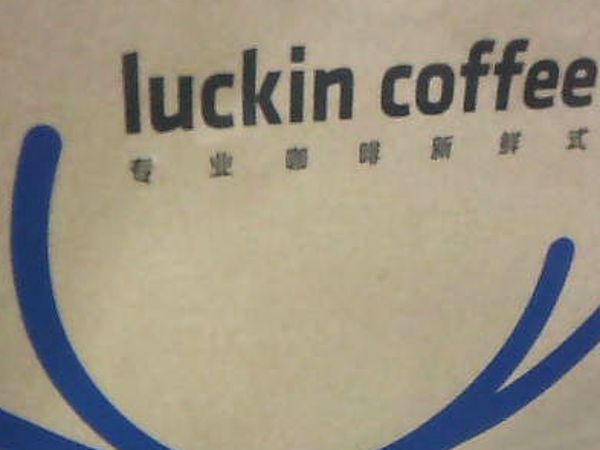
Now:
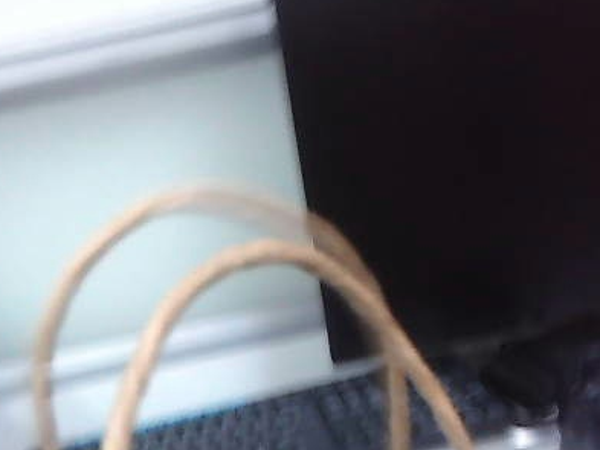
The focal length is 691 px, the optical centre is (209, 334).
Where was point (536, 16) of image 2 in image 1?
out of view
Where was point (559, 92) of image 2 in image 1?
out of view
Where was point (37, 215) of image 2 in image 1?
out of view
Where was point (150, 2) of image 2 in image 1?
out of view
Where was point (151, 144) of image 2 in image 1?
out of view
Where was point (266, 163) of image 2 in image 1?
out of view
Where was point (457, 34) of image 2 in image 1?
out of view
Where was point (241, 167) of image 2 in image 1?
out of view
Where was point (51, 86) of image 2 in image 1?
out of view
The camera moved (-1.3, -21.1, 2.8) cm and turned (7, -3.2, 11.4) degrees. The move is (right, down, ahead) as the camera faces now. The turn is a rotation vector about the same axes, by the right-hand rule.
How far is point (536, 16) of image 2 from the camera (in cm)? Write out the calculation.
Same point in image 1: out of view, so can't triangulate
Estimated depth: about 48.4 cm
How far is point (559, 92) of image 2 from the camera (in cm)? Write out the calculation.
Same point in image 1: out of view, so can't triangulate
Estimated depth: about 50.8 cm
